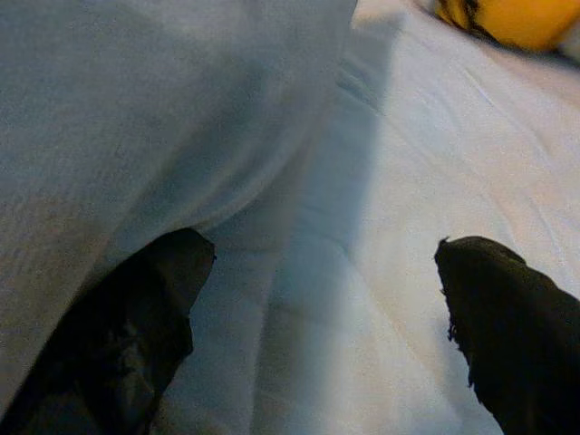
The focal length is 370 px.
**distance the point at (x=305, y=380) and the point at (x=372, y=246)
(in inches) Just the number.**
3

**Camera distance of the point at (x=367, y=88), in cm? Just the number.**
26

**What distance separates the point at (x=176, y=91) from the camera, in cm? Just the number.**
7

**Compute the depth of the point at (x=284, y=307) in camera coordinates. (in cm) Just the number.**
17

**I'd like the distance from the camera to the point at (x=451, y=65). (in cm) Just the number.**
26

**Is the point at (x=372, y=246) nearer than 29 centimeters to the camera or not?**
Yep.

